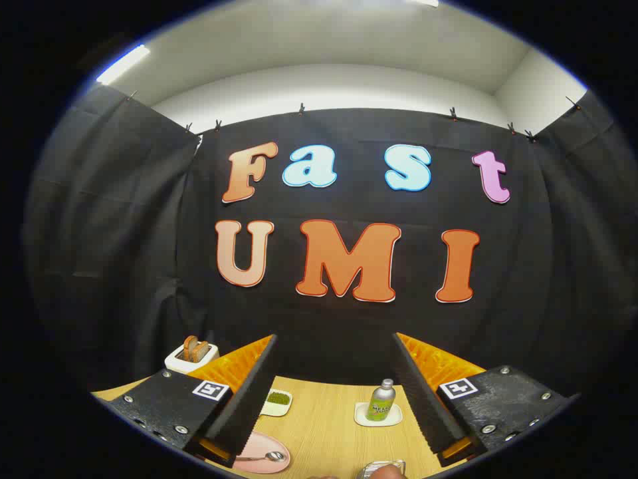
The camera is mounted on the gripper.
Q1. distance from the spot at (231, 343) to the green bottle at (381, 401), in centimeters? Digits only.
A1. 71.9

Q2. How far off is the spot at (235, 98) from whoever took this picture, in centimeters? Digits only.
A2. 110.4

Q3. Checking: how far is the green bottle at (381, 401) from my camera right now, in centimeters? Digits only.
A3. 36.0

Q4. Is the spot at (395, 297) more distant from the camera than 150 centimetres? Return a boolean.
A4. False

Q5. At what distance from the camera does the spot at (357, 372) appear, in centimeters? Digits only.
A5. 67.4

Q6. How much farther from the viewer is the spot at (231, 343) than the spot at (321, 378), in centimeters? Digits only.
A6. 12.1

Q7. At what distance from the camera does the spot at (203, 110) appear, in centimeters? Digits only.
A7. 115.3

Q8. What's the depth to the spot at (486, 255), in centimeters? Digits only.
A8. 62.3

